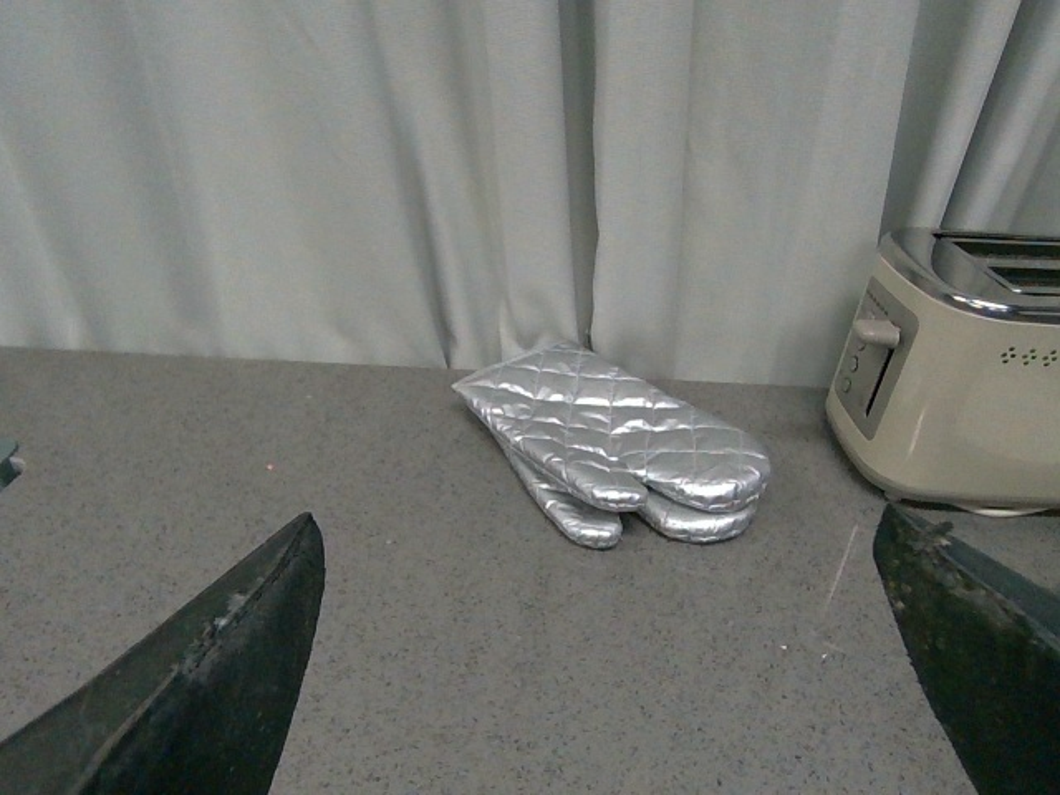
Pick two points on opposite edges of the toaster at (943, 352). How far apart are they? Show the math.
Real size: about 21.4 cm
Edges: (943, 232), (943, 502)
Size in the image = 502 - 232 = 270 px
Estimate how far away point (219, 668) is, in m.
0.070
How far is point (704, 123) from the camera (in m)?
0.558
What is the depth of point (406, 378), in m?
0.686
